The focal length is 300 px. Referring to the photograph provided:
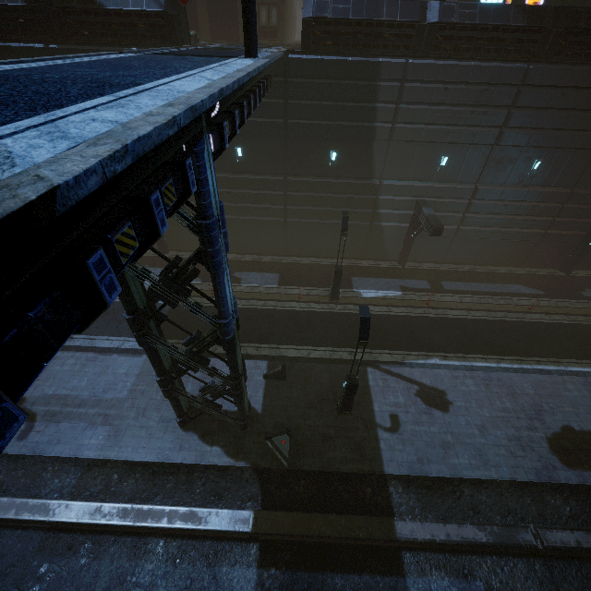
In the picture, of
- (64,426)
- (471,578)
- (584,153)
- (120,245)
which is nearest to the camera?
(120,245)

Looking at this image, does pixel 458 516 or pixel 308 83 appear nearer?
pixel 458 516

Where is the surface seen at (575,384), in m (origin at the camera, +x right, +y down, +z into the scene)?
(14.02, 4.46, 14.78)

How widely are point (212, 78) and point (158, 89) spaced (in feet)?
5.64

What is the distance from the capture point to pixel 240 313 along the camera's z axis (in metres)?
17.8

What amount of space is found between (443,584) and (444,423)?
5.39 metres

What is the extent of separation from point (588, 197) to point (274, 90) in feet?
66.7

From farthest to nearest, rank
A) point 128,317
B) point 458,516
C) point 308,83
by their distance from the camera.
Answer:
point 308,83 → point 458,516 → point 128,317

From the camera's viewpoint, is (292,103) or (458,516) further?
(292,103)

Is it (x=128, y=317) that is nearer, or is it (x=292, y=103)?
(x=128, y=317)

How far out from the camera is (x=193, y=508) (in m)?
10.8

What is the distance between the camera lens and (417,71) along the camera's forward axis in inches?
584

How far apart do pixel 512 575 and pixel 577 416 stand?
7592 millimetres

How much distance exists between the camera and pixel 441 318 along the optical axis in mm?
18031

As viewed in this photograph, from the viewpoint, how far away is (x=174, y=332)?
16.5 metres

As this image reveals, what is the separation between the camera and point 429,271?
21594 mm

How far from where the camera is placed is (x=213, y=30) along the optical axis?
22734 millimetres

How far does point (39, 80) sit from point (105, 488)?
13.5 meters

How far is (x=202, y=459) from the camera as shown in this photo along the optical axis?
460 inches

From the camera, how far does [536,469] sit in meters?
11.8

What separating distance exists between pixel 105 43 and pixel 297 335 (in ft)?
58.8

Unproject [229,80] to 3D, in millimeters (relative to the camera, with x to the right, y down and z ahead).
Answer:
(-1010, -3284, 4520)

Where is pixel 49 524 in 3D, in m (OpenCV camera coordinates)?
(-8.91, 8.31, 10.70)
